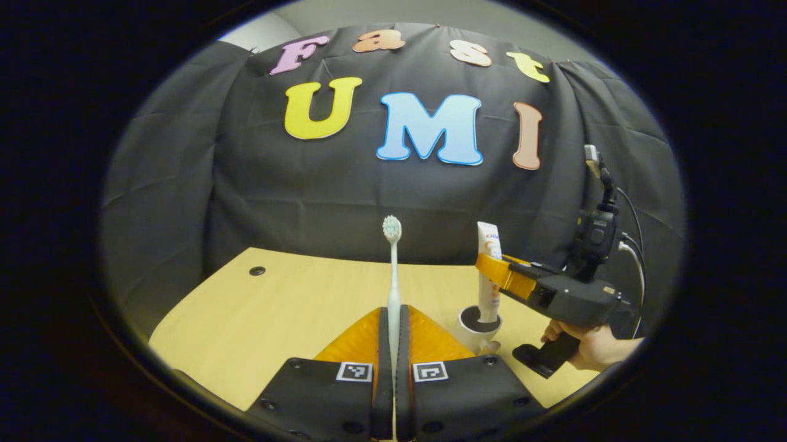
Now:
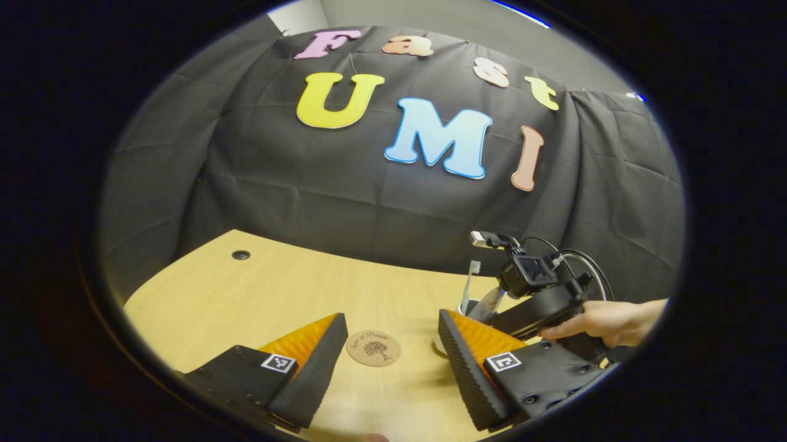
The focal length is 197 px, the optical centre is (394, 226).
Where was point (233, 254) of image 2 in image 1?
[251, 271]
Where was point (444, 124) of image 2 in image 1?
[431, 114]
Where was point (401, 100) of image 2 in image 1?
[383, 98]
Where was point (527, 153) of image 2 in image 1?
[525, 131]
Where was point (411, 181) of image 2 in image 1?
[407, 177]
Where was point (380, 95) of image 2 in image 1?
[361, 96]
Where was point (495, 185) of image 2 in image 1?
[497, 169]
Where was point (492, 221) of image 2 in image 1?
[499, 207]
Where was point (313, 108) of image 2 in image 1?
[300, 120]
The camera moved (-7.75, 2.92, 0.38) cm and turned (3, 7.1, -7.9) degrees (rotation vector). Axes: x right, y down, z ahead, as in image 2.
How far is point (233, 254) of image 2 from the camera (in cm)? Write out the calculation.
In image 1: (251, 271)
Lens distortion: too large to triangulate
Depth by eye ≈ 44.8 cm
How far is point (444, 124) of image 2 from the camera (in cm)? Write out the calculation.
In image 1: (431, 114)
Lens distortion: too large to triangulate
Depth by eye ≈ 70.9 cm
